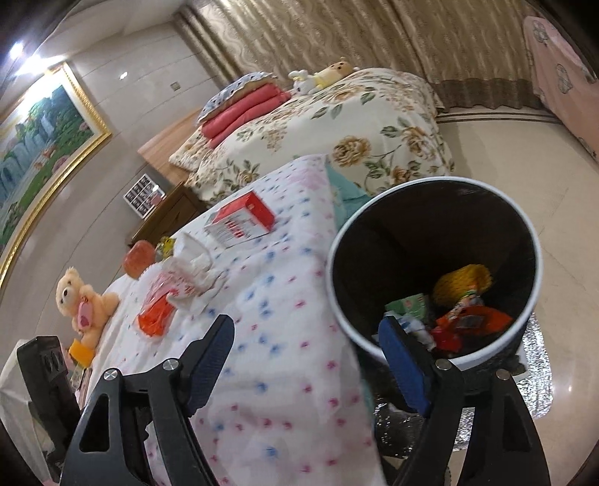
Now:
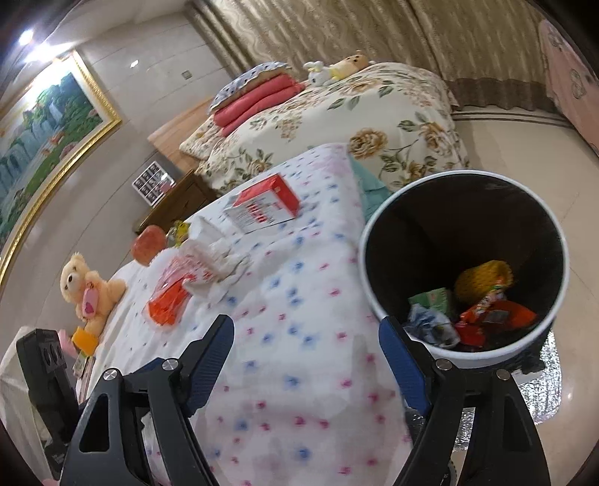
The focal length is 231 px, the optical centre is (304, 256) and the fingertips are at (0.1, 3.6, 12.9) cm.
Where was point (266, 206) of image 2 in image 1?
[242, 223]
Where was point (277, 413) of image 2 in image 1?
[248, 415]
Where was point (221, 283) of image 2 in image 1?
[202, 297]
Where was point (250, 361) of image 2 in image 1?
[227, 368]
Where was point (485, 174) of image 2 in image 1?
[456, 179]
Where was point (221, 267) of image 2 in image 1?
[201, 282]
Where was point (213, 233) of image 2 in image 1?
[195, 249]
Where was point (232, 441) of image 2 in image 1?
[212, 441]
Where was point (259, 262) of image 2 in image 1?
[235, 276]
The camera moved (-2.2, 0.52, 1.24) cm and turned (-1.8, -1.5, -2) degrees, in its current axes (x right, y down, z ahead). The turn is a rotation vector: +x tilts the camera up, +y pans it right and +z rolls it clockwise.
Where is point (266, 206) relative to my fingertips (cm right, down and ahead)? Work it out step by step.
Same point in image 1: (242, 223)
Lens distortion: small
Without the rotation = (242, 223) rotated by (1.8, 1.5, 2) degrees = (249, 214)
Parallax in x = 249 - 266 = -17 px
Pixels from centre = 249 - 304 = -55 px
Depth = (focal length × move right - pixels from centre × move ahead) / parallax = (231 × (-2.2) - (-55) × 1.24) / (-17) = (-508.2 - (-68.2)) / (-17) = -440 / (-17) = 25.9 cm
Right of the camera = (x - centre x) × depth / focal length = (266 - 304) × 25.9 / 231 = -4.3 cm
Down from the camera = (y - centre y) × depth / focal length = (206 - 256) × 25.9 / 231 = -5.6 cm
Offset = (right, down, depth) - fingertips = (-4.3, -5.6, 25.9) - (0.1, 3.6, 12.9) = (-4.4, -9.2, 13.0) cm
Is that point where the fingertips would close? no
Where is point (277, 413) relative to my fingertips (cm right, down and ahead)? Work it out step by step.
Same point in image 1: (248, 415)
Lens distortion: too large to triangulate
Depth ≈ 12.3 cm
Right of the camera ≈ -1.7 cm
Down from the camera ≈ 10.1 cm
Offset = (right, down, depth) - fingertips = (-1.7, 10.1, 12.3) - (0.1, 3.6, 12.9) = (-1.8, 6.5, -0.6) cm
Is that point where the fingertips would close? no
